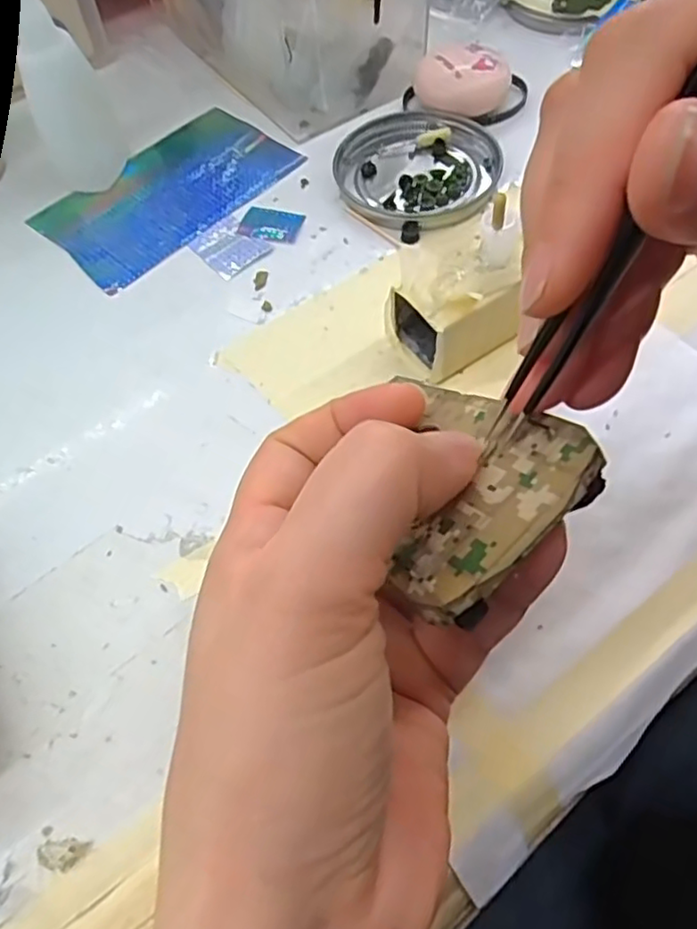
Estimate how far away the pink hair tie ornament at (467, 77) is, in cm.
34.1
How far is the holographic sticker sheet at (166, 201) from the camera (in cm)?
33.8
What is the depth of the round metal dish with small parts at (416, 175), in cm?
32.6
